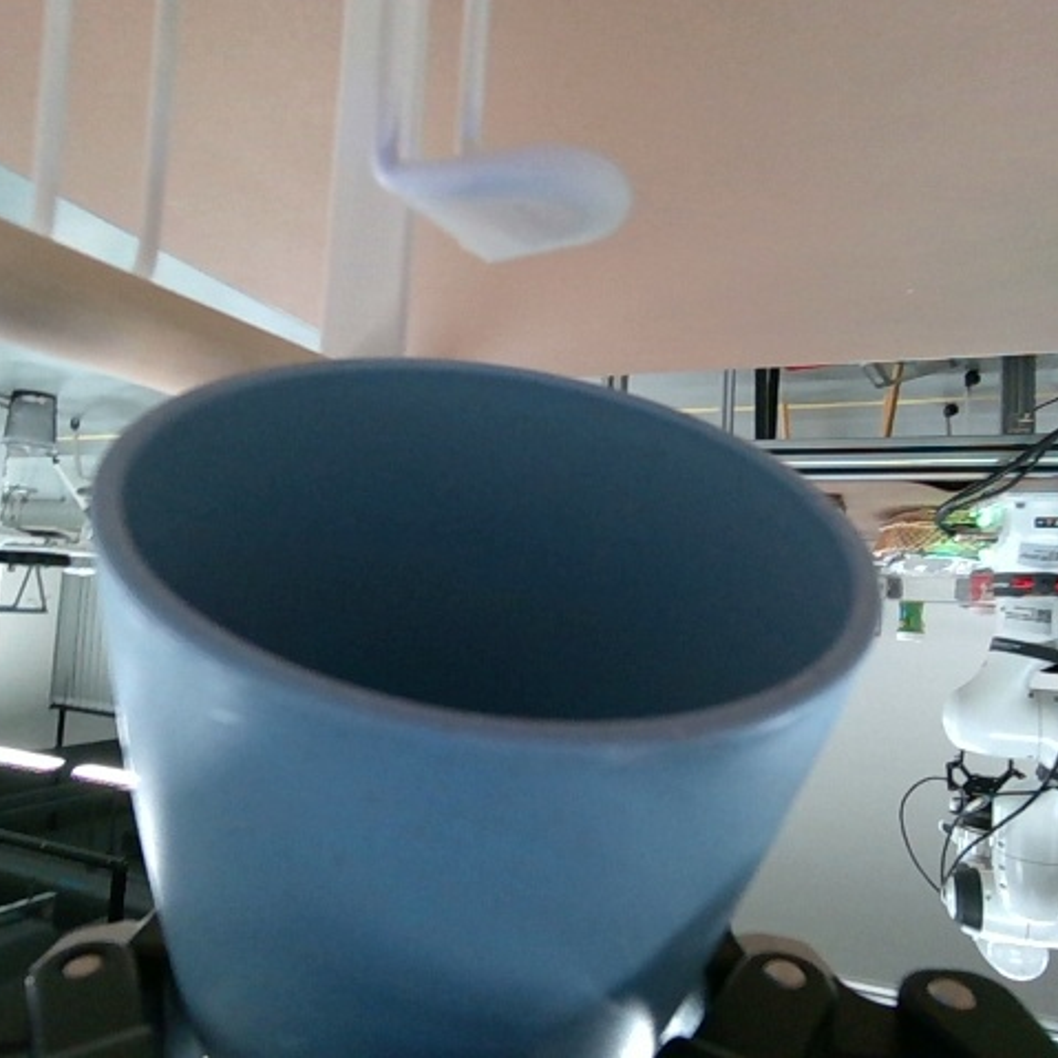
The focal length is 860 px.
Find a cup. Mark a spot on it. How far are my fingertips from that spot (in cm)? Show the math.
Where the fingertips would meet: at (448, 860), depth ~ 16.4 cm
Cup: at (473, 727), depth ~ 6.4 cm
Forward = object depth - fingertip depth = 6.4 - 16.4 = -10.0 cm
Right of the fingertips ~ 0.8 cm
Down from the fingertips ~ -4.8 cm
Total distance = sqrt(forward**2 + right**2 + down**2) = sqrt((-10.0)**2 + 0.8**2 + (-4.8)**2) = 11.1 cm
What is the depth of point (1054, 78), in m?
0.311
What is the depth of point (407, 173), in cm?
14.3
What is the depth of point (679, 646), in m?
0.118
